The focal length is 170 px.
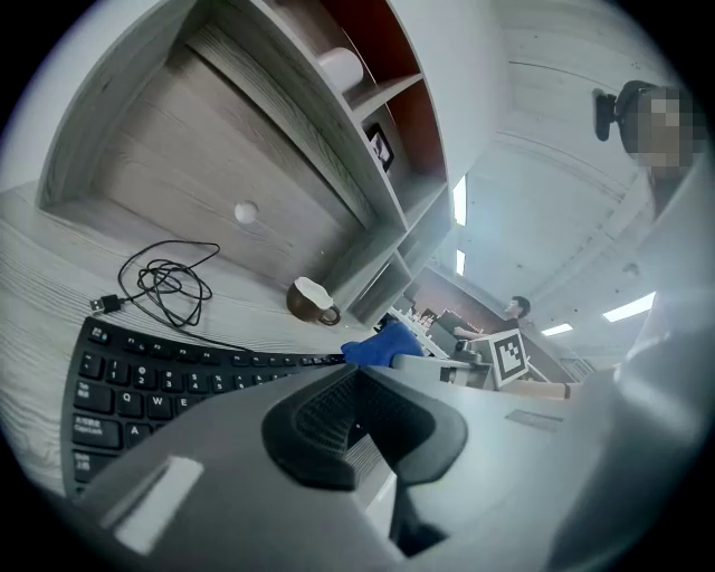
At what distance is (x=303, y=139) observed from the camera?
26.4 cm

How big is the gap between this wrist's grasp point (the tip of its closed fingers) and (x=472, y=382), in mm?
177

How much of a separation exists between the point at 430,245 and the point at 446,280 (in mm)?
4851

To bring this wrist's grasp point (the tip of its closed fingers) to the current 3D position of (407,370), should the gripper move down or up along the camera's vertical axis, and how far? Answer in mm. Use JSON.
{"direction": "down", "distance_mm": 58}

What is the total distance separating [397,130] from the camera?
1.219 feet

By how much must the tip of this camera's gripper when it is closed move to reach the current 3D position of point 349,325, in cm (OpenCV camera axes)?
(-3.1, 8.5, 44.6)

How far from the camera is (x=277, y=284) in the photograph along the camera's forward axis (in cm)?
41.9

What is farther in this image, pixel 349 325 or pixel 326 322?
pixel 349 325

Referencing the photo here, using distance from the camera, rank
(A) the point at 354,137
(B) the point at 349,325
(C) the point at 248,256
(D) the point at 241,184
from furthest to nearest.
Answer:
1. (B) the point at 349,325
2. (C) the point at 248,256
3. (D) the point at 241,184
4. (A) the point at 354,137

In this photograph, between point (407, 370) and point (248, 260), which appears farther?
point (248, 260)

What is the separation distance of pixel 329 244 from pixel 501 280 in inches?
175.32

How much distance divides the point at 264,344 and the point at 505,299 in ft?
17.57

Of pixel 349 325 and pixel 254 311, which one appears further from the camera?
pixel 349 325

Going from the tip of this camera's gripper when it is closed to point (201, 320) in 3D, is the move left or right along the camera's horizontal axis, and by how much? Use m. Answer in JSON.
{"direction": "left", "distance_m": 0.191}

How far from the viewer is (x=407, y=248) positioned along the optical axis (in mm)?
619

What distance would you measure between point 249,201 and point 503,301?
18.165 ft

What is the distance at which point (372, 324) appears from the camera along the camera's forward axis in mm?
683

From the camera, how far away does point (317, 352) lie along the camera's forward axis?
0.29 metres

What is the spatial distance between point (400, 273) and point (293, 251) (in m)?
0.44

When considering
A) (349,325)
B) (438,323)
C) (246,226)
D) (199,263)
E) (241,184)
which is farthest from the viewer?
(438,323)

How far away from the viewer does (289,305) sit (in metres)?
0.35

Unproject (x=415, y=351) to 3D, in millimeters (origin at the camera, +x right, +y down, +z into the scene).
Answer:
(84, 96, 225)

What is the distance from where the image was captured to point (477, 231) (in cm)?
276.2

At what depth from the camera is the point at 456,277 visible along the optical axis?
471.8cm

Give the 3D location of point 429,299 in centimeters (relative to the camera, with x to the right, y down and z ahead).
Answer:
(223.9, 46.8, 488.3)

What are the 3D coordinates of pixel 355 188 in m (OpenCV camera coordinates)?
(-0.001, -0.250, 0.401)

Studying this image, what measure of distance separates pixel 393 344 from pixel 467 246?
4105 millimetres
